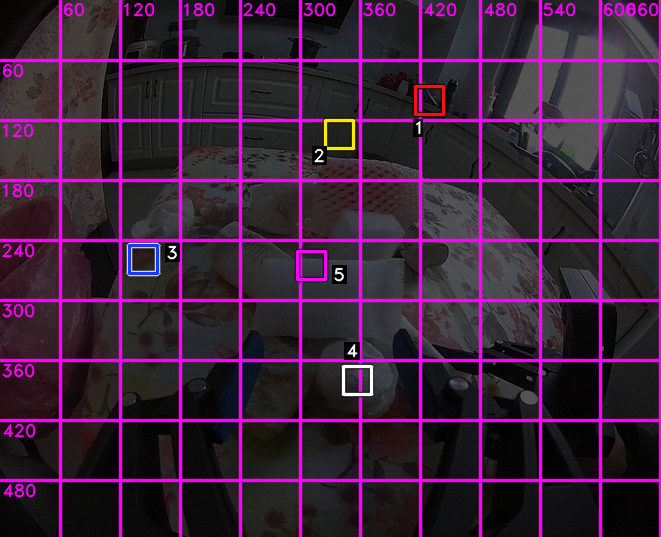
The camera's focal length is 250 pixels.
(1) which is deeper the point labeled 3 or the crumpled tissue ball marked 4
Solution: The point labeled 3
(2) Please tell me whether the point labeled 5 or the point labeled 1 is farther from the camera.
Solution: The point labeled 1
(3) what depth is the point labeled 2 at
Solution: 157.8 cm
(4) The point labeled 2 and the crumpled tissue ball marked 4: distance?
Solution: 177.4 cm
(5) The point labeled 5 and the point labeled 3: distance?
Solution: 19.1 cm
